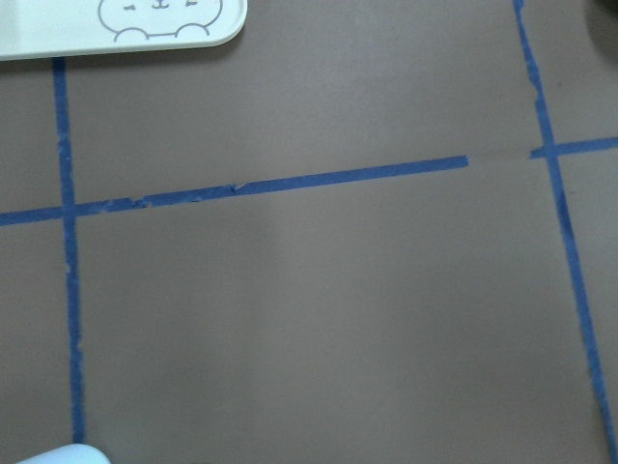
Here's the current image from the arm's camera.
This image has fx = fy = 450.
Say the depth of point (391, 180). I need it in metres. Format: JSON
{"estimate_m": 0.367}

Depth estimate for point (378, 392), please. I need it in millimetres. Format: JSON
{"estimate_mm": 342}

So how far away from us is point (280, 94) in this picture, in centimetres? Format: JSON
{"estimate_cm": 37.3}

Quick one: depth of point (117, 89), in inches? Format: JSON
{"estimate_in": 14.5}

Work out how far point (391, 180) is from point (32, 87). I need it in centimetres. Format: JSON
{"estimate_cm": 30.4}

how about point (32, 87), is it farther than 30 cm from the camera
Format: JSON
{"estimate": true}

